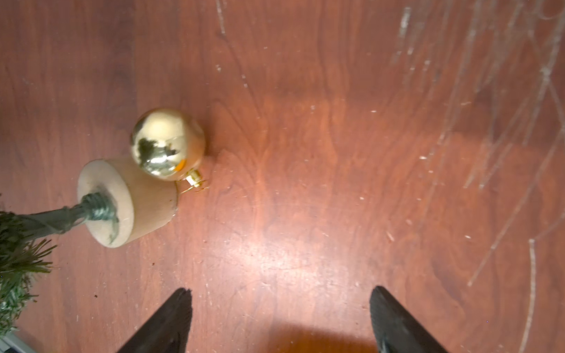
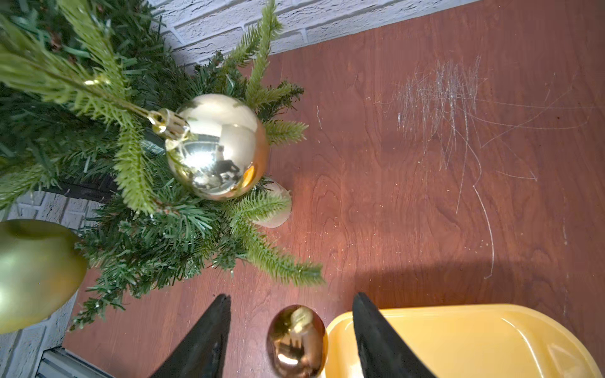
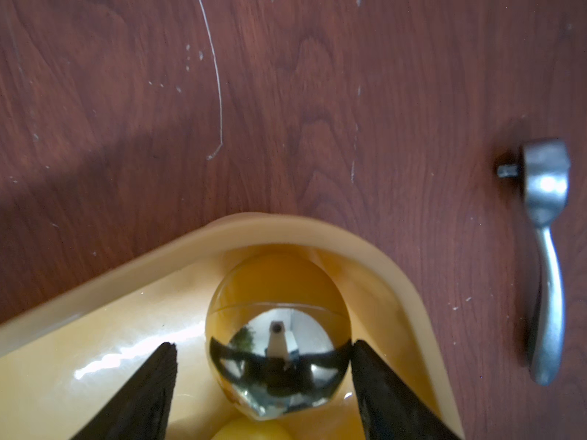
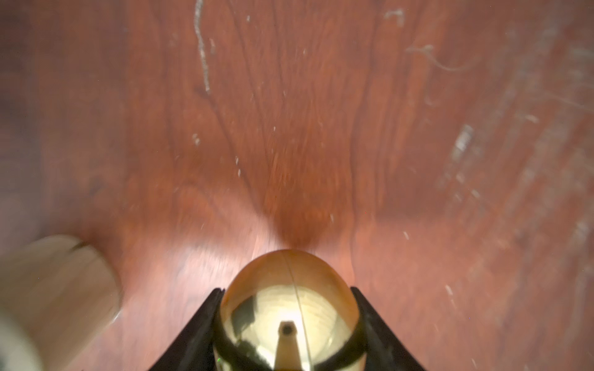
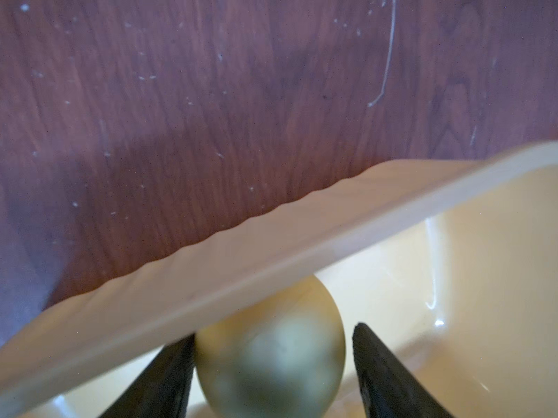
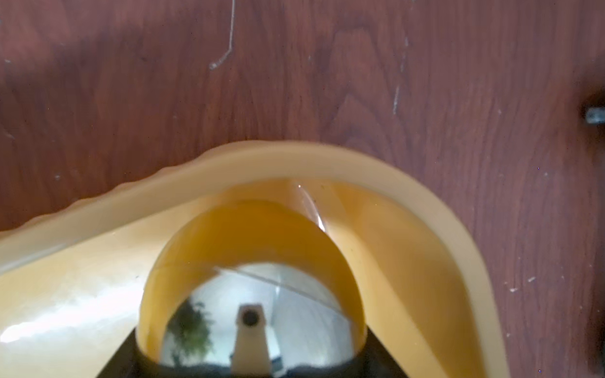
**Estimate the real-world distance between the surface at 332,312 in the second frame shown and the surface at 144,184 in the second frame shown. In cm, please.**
31.3 cm

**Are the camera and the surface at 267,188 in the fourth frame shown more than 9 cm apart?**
yes

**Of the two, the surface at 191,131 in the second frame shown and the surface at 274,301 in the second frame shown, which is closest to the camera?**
the surface at 191,131 in the second frame shown

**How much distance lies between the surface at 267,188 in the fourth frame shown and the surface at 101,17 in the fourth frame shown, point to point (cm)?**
11.6 cm

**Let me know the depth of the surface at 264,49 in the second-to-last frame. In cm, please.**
9.7 cm

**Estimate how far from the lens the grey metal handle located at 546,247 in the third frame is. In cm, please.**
14.7 cm

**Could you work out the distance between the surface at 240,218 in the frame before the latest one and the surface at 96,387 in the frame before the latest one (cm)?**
10.5 cm

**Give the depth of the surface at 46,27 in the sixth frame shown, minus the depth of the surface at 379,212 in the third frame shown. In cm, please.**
-4.5 cm

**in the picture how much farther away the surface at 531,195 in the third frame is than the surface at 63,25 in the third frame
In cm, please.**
5.3 cm

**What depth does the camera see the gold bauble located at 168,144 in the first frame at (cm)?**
17.2 cm

